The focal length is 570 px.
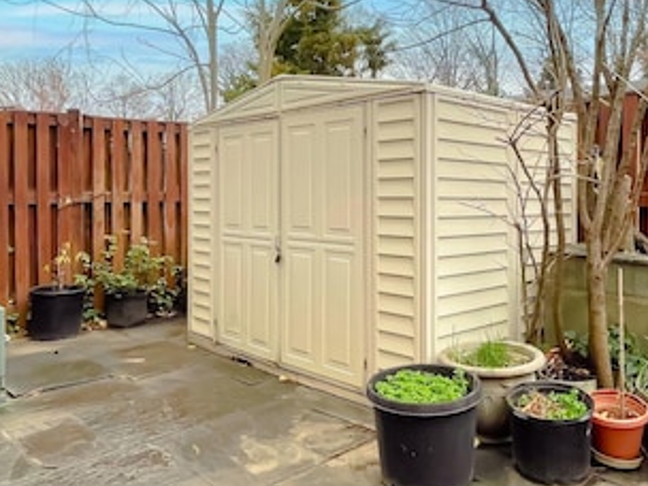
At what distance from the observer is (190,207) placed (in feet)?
18.7

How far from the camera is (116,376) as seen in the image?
4.71 m

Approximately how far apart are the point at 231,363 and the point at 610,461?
3.01 metres

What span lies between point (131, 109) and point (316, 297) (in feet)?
32.5

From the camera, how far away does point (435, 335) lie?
353cm

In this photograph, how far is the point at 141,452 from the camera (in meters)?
3.37

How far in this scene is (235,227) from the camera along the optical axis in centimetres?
504

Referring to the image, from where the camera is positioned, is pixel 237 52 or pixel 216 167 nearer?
pixel 216 167

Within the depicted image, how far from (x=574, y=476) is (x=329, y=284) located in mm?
1956

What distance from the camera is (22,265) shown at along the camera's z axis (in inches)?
238

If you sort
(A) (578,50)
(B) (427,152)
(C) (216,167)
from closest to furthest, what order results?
(B) (427,152)
(A) (578,50)
(C) (216,167)

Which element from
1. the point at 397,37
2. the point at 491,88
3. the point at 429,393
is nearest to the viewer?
the point at 429,393

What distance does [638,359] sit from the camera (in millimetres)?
3520

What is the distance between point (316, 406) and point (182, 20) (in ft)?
20.2

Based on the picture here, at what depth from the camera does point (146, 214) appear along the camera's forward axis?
6760 millimetres

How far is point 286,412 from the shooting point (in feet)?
12.7

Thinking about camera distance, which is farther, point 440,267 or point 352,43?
point 352,43

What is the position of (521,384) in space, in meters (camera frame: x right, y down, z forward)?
(1.10, 0.77, 3.14)

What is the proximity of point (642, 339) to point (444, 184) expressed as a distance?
5.50 ft

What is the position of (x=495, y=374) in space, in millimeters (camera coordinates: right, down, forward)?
(971, 722, 3185)

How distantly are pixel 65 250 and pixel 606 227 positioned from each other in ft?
17.2

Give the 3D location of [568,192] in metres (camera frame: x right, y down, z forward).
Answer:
(1.95, -0.40, 4.34)

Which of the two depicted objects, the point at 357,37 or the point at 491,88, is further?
the point at 357,37
